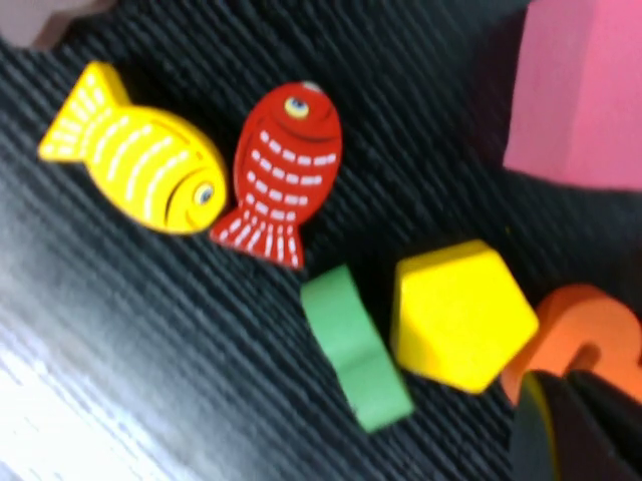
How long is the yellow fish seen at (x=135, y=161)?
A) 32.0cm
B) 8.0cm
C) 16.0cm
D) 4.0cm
D

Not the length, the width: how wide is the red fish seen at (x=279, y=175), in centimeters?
2.3cm

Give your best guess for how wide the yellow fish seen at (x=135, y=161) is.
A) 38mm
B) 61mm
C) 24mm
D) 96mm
C

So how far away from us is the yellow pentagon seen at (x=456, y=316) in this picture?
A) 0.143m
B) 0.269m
A

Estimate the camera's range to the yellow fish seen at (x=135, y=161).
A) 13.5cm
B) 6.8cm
A

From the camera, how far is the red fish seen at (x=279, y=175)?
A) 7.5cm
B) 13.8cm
B

